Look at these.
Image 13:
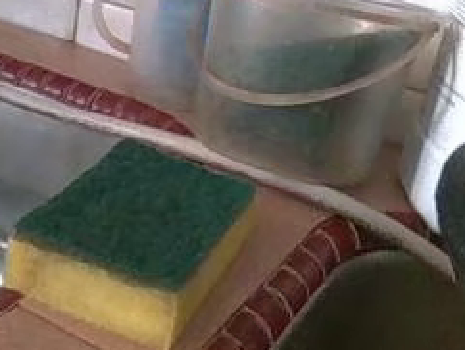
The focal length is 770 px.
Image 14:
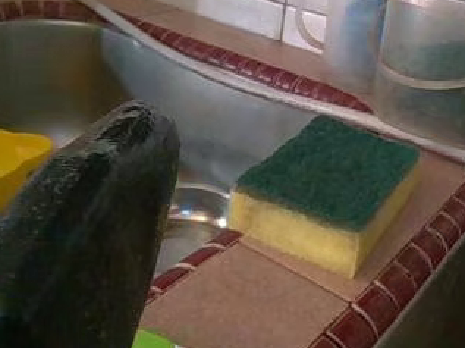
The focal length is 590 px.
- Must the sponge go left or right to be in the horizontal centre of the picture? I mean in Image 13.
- right
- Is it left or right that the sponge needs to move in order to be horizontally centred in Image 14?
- left
